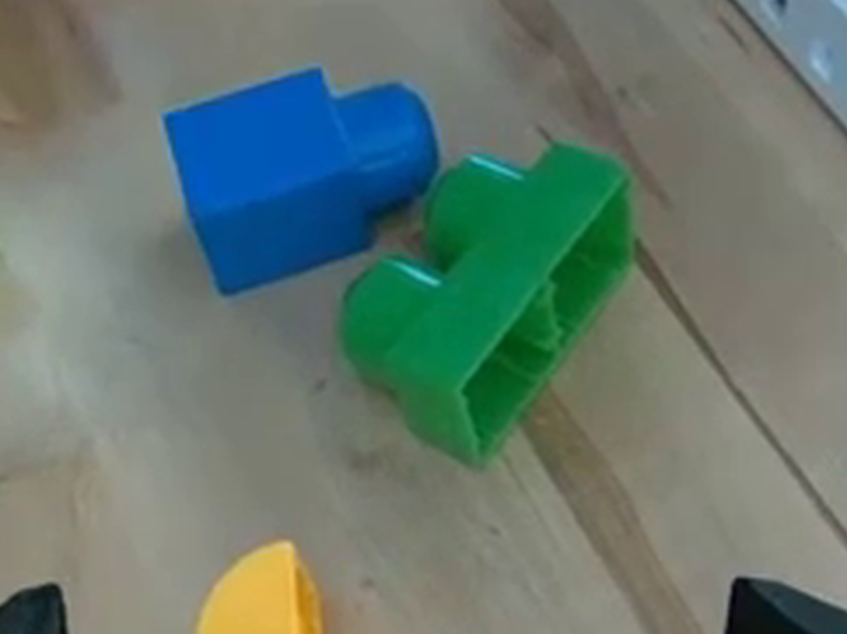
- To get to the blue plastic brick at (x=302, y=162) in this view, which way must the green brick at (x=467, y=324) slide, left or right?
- Left.
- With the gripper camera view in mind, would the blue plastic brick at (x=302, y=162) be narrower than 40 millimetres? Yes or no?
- No.
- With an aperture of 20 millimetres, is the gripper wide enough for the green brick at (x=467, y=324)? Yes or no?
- No.
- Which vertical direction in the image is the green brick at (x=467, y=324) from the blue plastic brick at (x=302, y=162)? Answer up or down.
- Down.
